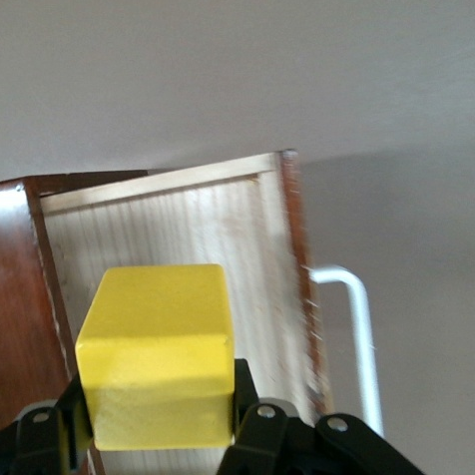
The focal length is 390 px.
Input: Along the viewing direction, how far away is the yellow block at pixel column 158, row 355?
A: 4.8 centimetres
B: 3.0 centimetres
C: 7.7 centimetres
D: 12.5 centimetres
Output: D: 12.5 centimetres
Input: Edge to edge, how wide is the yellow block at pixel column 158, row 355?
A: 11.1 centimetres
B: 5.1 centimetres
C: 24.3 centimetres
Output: B: 5.1 centimetres
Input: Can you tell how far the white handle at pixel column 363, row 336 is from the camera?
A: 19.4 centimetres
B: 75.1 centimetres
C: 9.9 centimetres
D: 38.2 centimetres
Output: D: 38.2 centimetres
